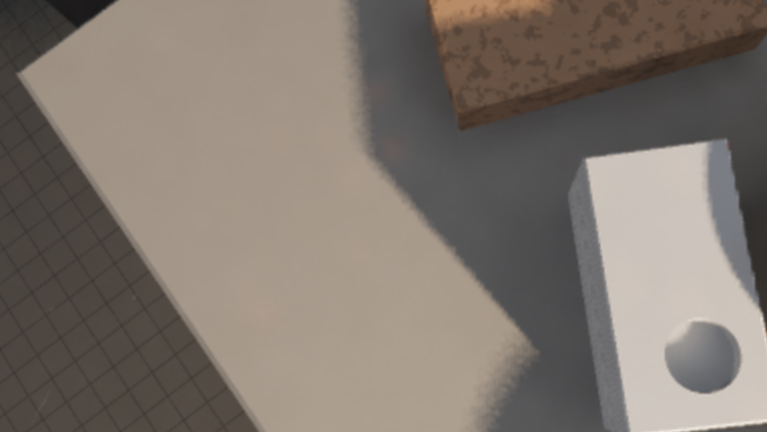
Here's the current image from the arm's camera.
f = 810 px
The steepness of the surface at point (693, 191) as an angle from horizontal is 0 degrees.
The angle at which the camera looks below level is 76 degrees.
